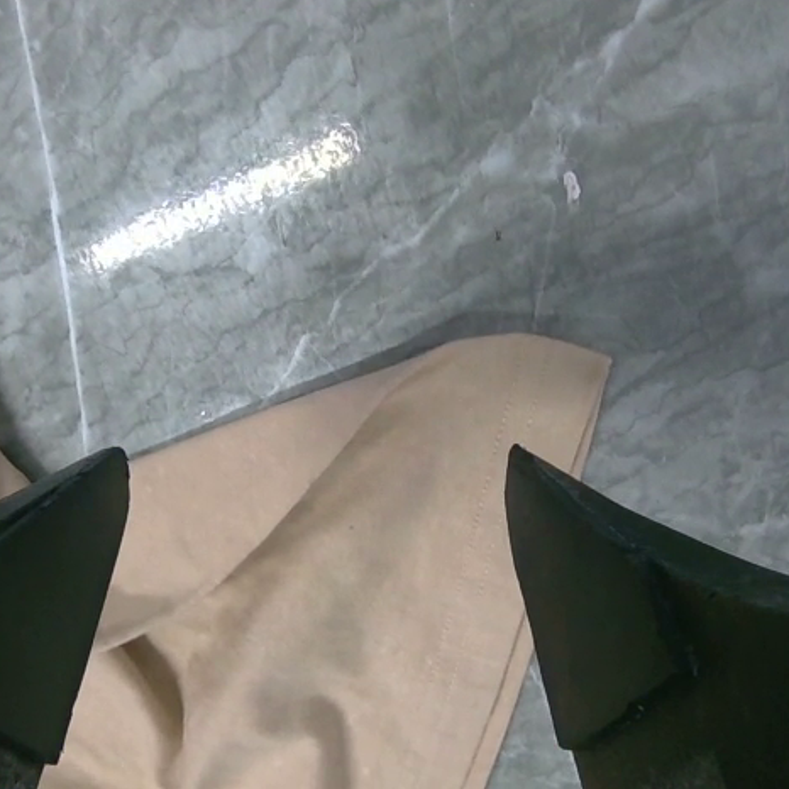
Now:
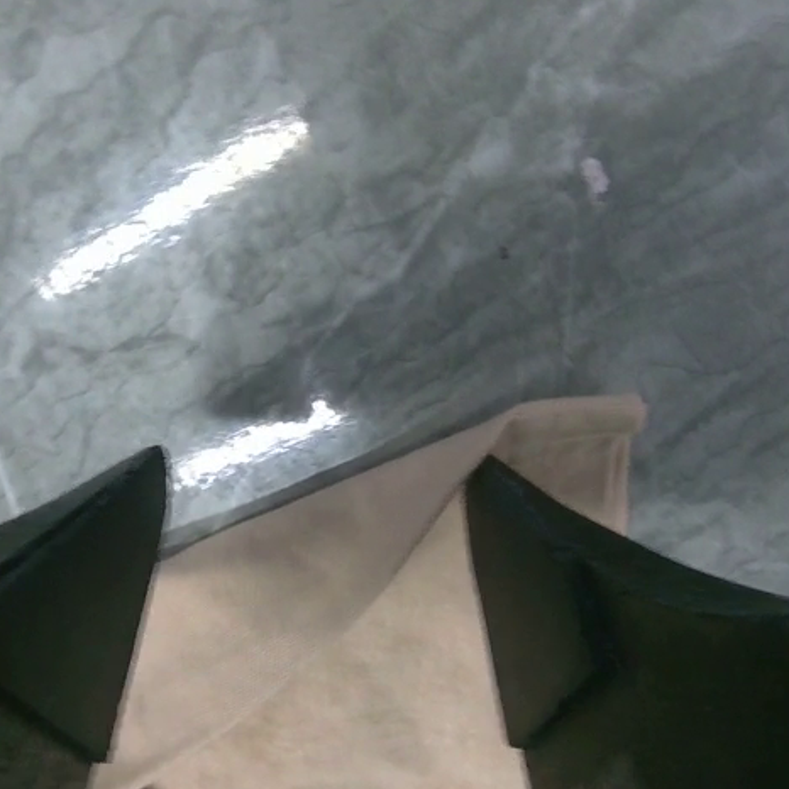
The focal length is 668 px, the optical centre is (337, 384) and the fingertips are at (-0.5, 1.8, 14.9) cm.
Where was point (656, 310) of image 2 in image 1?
[606, 295]
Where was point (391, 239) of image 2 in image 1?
[415, 214]
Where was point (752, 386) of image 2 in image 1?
[673, 365]
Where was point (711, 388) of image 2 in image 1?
[643, 362]
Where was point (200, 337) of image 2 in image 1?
[256, 272]
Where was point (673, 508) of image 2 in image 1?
[605, 458]
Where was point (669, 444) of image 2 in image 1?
[607, 404]
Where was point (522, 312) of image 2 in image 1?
[506, 283]
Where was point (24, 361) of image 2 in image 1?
[114, 274]
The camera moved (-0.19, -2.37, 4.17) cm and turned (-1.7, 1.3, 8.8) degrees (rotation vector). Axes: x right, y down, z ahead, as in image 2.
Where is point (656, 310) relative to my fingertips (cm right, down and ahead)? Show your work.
Same point in image 1: (606, 295)
Lens distortion: small
Without the rotation = (606, 295) rotated by (1.7, -1.3, -8.8) degrees = (572, 237)
Parallax in x = 572 - 656 = -84 px
Pixels from centre = 572 - 337 = 235 px
Depth = (focal length * move right - pixels from centre * move ahead) / parallax = (668 * (-0.19) - 235 * 4.17) / (-84) = (-126.92 - 979.95) / (-84) = -1106.87 / (-84) = 13.2 cm
Right of the camera = (x - centre x) * depth / focal length = (656 - 337) * 13.2 / 668 = 6.3 cm
Down from the camera = (y - centre y) * depth / focal length = (310 - 384) * 13.2 / 668 = -1.5 cm
Offset = (right, down, depth) - fingertips = (6.3, -1.5, 13.2) - (-0.5, 1.8, 14.9) = (6.8, -3.3, -1.7) cm
Would closing now pinch that exact spot? no
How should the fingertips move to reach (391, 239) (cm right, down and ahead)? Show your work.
Same point in image 1: (415, 214)
Lens distortion: small
Without the rotation = (415, 214) rotated by (1.7, -1.3, -8.8) degrees = (372, 184)
Parallax in y = 184 - 239 = -55 px
Pixels from centre = 184 - 384 = -200 px
Depth = (focal length * move down - pixels from centre * move ahead) / parallax = (668 * (-2.37) - (-200) * 4.17) / (-55) = (-1583.16 - (-834)) / (-55) = -749.16 / (-55) = 13.6 cm
Right of the camera = (x - centre x) * depth / focal length = (391 - 337) * 13.6 / 668 = 1.1 cm
Down from the camera = (y - centre y) * depth / focal length = (239 - 384) * 13.6 / 668 = -3.0 cm
Offset = (right, down, depth) - fingertips = (1.1, -3.0, 13.6) - (-0.5, 1.8, 14.9) = (1.6, -4.8, -1.3) cm
Would closing now pinch that exact spot? no
